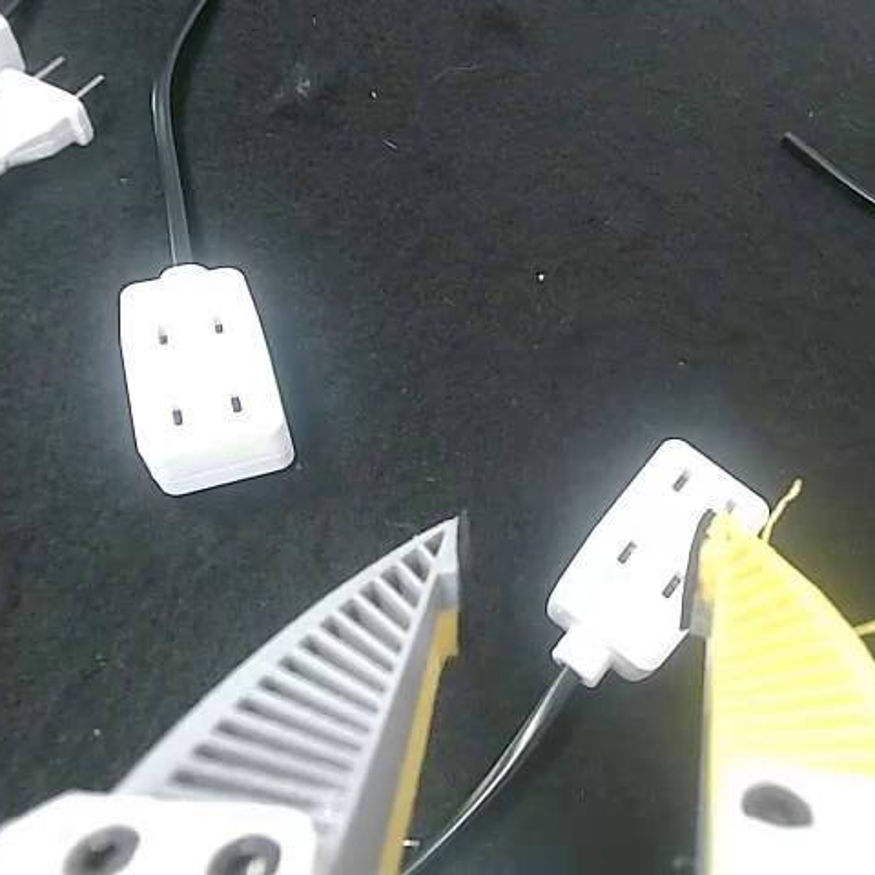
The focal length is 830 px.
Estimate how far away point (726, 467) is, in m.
0.223
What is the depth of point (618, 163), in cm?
27.5
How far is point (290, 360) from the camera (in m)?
0.213
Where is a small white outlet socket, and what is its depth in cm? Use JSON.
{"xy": [637, 567], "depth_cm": 17.2}
